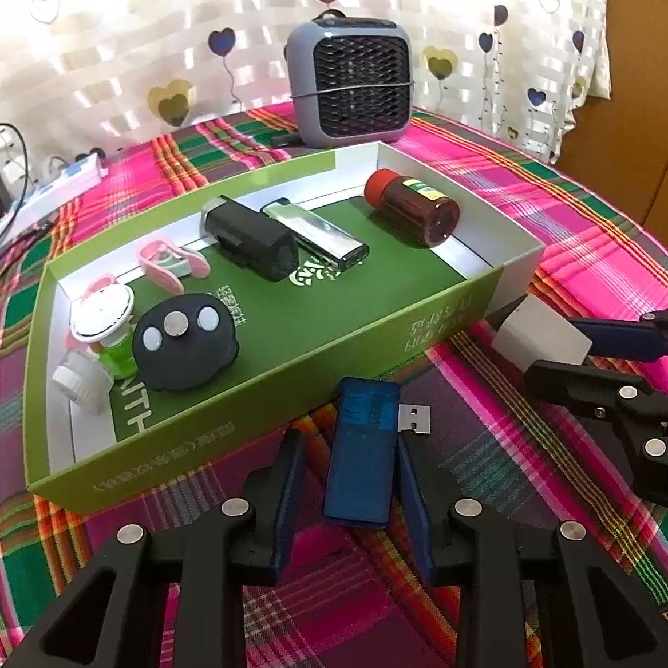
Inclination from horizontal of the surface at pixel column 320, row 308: 1°
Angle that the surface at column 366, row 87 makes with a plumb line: 9°
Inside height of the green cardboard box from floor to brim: 34 millimeters
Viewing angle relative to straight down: 39°
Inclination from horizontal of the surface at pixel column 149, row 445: 89°
